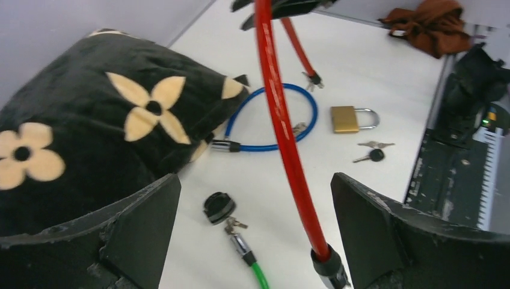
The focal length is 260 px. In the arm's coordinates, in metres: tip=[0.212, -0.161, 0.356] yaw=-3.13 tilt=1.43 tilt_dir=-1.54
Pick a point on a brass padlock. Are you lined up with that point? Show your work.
Brass padlock: at (346, 126)
Going straight down, the gripper lands at: (284, 260)
Gap right in the picture ≈ 0.145 m
Gap up in the picture ≈ 0.258 m
Picture right, in the arm's axes = (cos(yaw), sin(yaw)) = (cos(-3.13), sin(-3.13)) = (-1.000, -0.012)
Picture up, in the arm's axes = (-sin(yaw), cos(yaw)) = (0.012, -1.000)
Move = gap right * picture right + gap up * picture up = 0.145 * (-1.000, -0.012) + 0.258 * (0.012, -1.000) = (-0.142, -0.260) m
New position = tip + move = (0.212, -0.161) + (-0.142, -0.260) = (0.070, -0.421) m
Length of the move = sqrt((-0.142)^2 + (-0.260)^2) = 0.296 m
Lined up (within 0.02 m)? 0.296 >= 0.02, so no
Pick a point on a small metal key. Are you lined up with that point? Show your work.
Small metal key: at (376, 155)
Going straight down, the gripper lands at: (284, 260)
Gap right in the picture ≈ 0.194 m
Gap up in the picture ≈ 0.191 m
Picture right, in the arm's axes = (cos(yaw), sin(yaw)) = (cos(-3.13), sin(-3.13)) = (-1.000, -0.012)
Picture up, in the arm's axes = (-sin(yaw), cos(yaw)) = (0.012, -1.000)
Move = gap right * picture right + gap up * picture up = 0.194 * (-1.000, -0.012) + 0.191 * (0.012, -1.000) = (-0.192, -0.193) m
New position = tip + move = (0.212, -0.161) + (-0.192, -0.193) = (0.020, -0.354) m
Length of the move = sqrt((-0.192)^2 + (-0.193)^2) = 0.272 m
Lined up (within 0.02 m)? 0.272 >= 0.02, so no
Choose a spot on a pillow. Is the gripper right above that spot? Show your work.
Pillow: at (109, 121)
Going straight down, the gripper lands at: (284, 260)
Gap right in the picture ≈ -0.260 m
Gap up in the picture ≈ 0.186 m
Picture right, in the arm's axes = (cos(yaw), sin(yaw)) = (cos(-3.13), sin(-3.13)) = (-1.000, -0.012)
Picture up, in the arm's axes = (-sin(yaw), cos(yaw)) = (0.012, -1.000)
Move = gap right * picture right + gap up * picture up = -0.260 * (-1.000, -0.012) + 0.186 * (0.012, -1.000) = (0.262, -0.183) m
New position = tip + move = (0.212, -0.161) + (0.262, -0.183) = (0.474, -0.344) m
Length of the move = sqrt(0.262^2 + (-0.183)^2) = 0.320 m
Lined up (within 0.02 m)? 0.320 >= 0.02, so no
